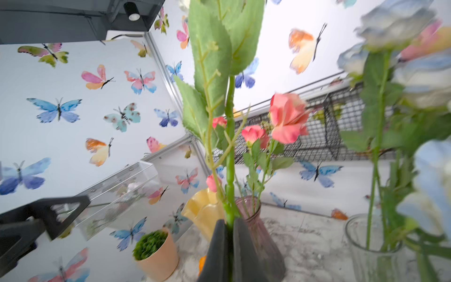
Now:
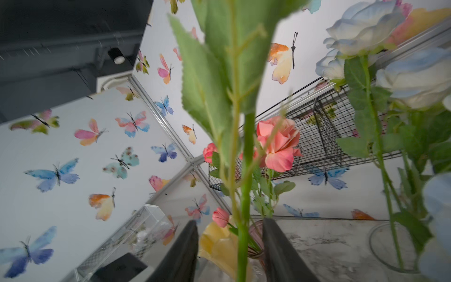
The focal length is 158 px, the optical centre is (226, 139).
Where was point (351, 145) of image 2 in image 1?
[351, 139]
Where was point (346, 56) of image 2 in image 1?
[371, 48]
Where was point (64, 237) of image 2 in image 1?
[57, 171]
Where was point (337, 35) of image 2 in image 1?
[370, 24]
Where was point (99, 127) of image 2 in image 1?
[107, 75]
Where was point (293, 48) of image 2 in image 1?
[318, 39]
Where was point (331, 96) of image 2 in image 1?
[343, 94]
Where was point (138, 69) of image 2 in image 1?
[156, 27]
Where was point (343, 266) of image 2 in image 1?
[313, 253]
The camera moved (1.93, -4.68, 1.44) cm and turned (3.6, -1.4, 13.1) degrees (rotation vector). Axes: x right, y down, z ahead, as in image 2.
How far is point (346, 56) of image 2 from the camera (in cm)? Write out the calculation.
In image 1: (371, 48)
Lens distortion: small, but non-square pixels can throw off triangulation
Depth ≈ 21.5 cm
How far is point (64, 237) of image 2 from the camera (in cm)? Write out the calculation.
In image 1: (57, 171)
Lens distortion: small, but non-square pixels can throw off triangulation
Depth ≈ 56.0 cm
